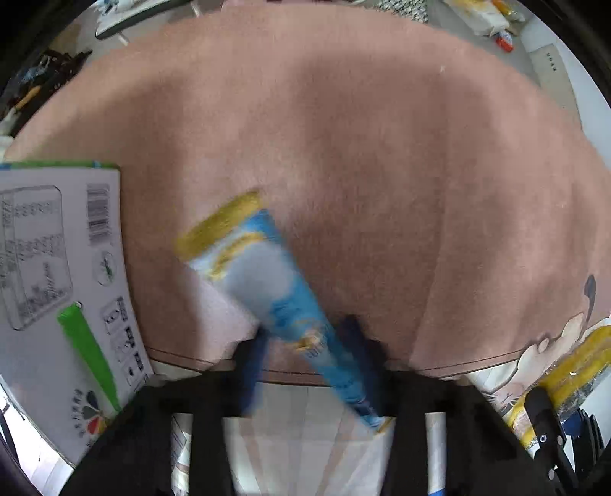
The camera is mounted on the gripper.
[request] Which is further into the scene, pixel column 190, row 400 or pixel column 187, row 143?
[reply] pixel column 187, row 143
[request] Depth check: which is nearer the camera, pixel column 374, row 301 or pixel column 381, row 101?
[reply] pixel column 381, row 101
[request] I'm trying to figure out if pixel column 267, row 93 or pixel column 401, row 278 is closer to the camera. Which?
[reply] pixel column 267, row 93
[request] How far off is pixel column 298, row 187 from whoever took this picture? No need to be exact.
[reply] 10 centimetres
